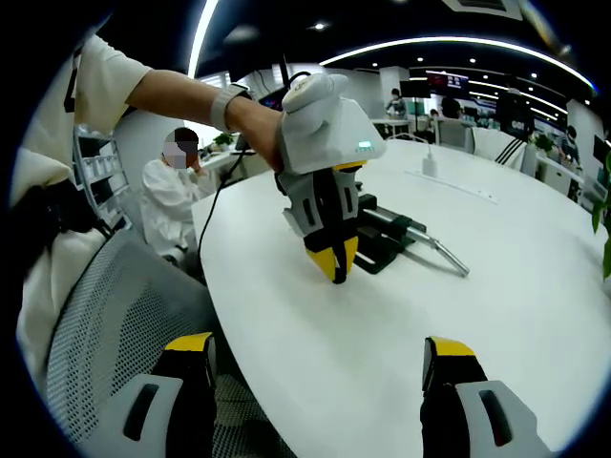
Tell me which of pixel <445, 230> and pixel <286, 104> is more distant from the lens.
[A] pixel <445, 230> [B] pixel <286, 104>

[A]

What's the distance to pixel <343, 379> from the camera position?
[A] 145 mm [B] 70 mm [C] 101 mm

[A]

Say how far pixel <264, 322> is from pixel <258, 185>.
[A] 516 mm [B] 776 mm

[A]

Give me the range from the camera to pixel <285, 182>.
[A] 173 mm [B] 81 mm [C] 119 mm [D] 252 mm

[A]

